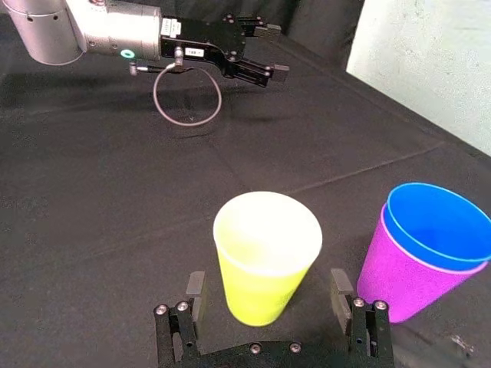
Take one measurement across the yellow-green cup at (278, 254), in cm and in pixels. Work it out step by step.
True span ≈ 5.8 cm
Edges: (220, 266), (321, 246)
Span in pixels = sqrt((321 - 220)^2 + (266 - 246)^2) = 103 px
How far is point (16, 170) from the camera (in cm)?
31.4
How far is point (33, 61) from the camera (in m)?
0.52
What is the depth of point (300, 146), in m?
0.39
